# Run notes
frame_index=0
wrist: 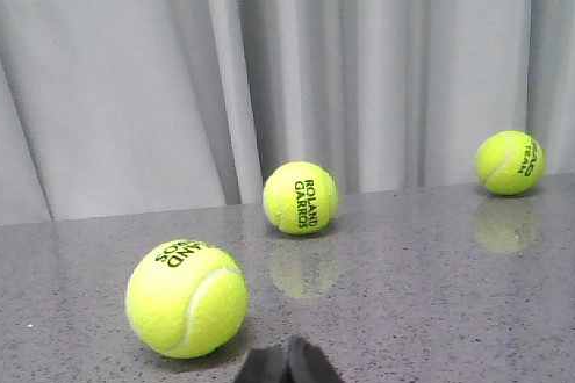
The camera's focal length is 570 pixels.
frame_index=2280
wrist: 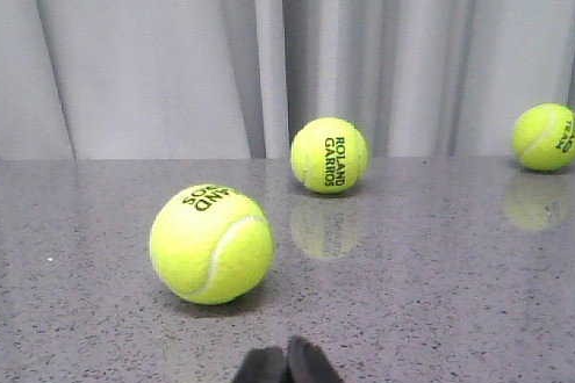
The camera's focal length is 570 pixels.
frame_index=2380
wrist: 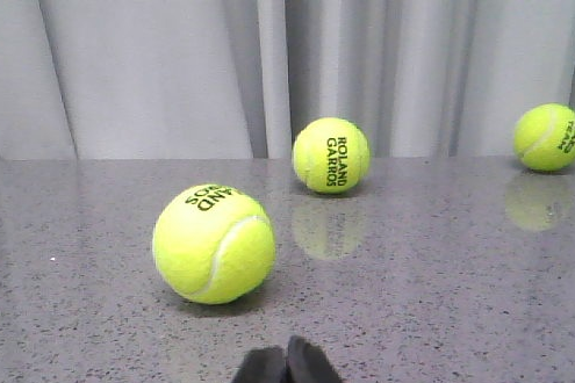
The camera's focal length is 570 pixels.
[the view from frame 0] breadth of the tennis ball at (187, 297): 2.7 in
